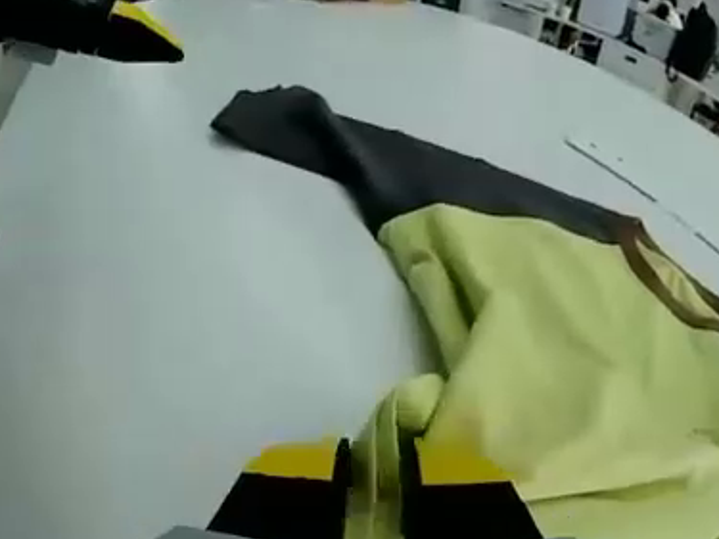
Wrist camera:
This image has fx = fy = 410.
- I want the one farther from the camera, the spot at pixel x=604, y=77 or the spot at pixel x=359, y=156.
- The spot at pixel x=604, y=77
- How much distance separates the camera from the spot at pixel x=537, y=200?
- 28.7 cm
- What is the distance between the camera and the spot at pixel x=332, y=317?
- 19.6 cm
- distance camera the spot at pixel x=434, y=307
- 19.0 cm
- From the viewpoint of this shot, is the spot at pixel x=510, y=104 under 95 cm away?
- Yes
